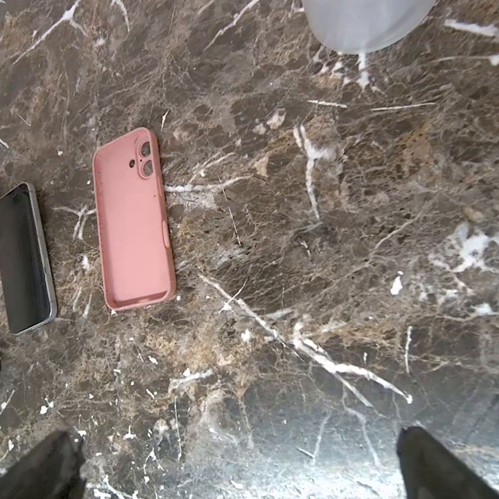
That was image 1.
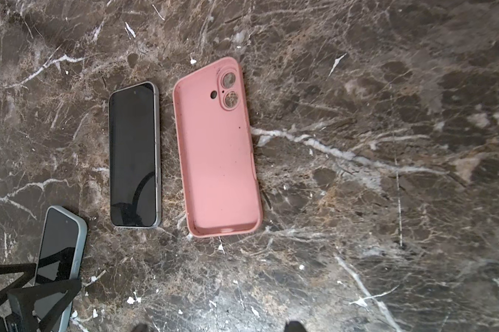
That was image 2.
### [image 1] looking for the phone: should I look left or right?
left

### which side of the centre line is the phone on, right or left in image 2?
left

